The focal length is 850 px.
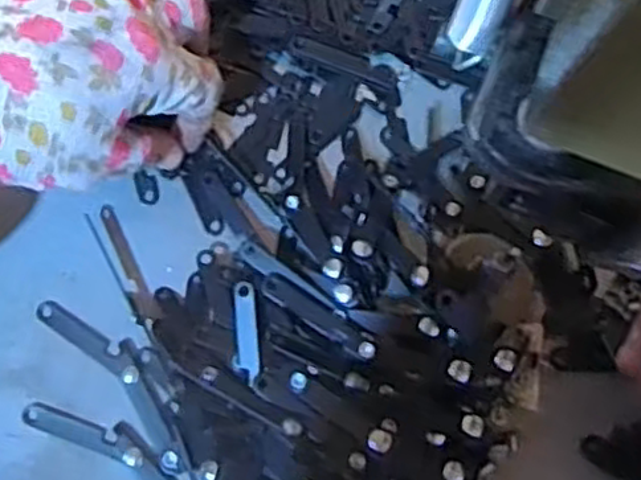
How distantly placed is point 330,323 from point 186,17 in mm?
136

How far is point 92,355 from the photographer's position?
0.356 meters

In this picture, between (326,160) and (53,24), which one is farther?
(326,160)

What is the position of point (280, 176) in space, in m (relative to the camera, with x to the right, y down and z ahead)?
(-0.019, -0.029, 0.382)

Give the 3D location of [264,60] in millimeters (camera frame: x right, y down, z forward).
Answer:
(-27, -85, 394)

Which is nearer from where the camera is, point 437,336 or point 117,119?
point 117,119

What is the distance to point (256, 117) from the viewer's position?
1.272 ft

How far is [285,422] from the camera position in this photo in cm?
33.1

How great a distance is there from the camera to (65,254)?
1.188 ft

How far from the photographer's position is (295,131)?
1.274ft

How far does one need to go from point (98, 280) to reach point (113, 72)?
106 millimetres

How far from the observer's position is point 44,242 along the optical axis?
0.362 meters

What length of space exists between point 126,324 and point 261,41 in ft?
0.470

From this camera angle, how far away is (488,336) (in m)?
0.352

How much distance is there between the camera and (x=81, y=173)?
311mm

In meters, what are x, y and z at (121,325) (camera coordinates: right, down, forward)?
(-0.085, 0.036, 0.359)

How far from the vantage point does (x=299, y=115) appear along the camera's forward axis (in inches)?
15.36

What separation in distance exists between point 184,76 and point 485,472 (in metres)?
0.195

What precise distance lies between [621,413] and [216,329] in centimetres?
16.6

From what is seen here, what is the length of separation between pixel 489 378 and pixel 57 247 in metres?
0.188

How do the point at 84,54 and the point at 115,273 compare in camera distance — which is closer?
the point at 84,54
